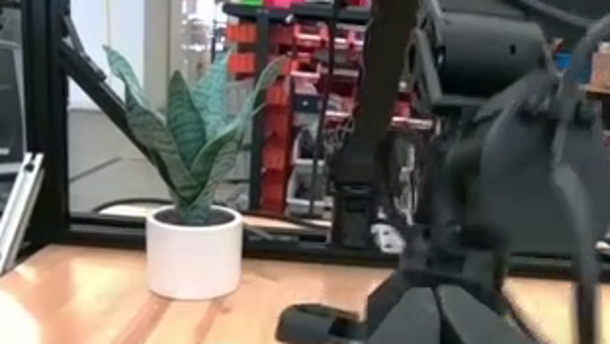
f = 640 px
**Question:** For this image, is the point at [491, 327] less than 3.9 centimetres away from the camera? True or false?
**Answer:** False.

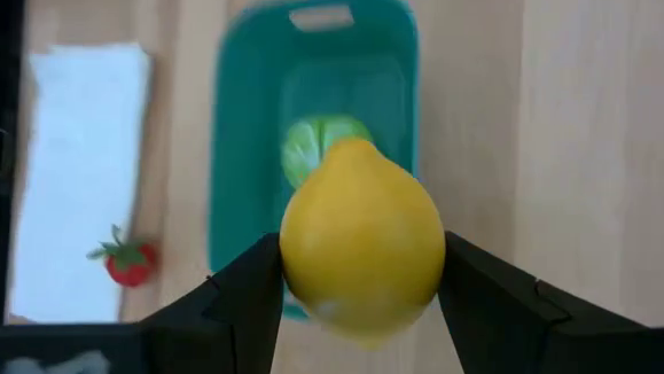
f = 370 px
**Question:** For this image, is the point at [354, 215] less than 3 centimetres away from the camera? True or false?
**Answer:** False.

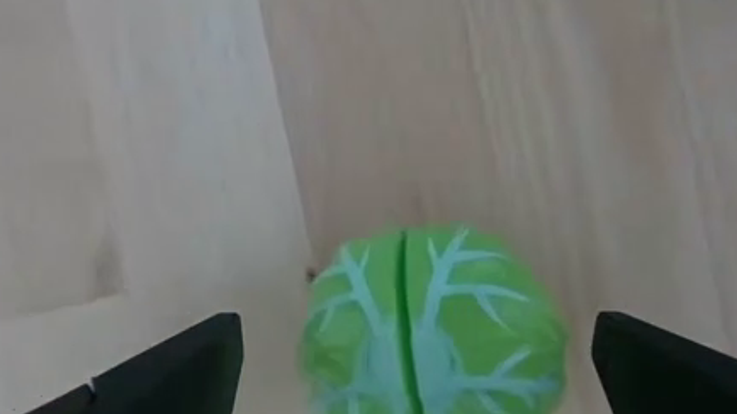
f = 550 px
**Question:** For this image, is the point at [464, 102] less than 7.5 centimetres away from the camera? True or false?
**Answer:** False.

